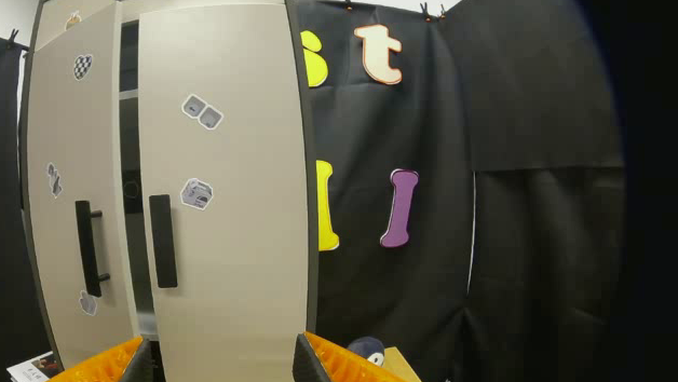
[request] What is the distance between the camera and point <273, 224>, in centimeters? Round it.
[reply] 45 centimeters.
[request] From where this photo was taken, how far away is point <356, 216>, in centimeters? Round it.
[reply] 104 centimeters.
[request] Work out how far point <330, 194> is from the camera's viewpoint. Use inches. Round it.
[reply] 40 inches.
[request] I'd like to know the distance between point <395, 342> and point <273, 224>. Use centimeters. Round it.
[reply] 96 centimeters.
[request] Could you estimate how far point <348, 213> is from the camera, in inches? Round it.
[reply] 41 inches.
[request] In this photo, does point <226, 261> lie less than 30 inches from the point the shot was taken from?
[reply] Yes.
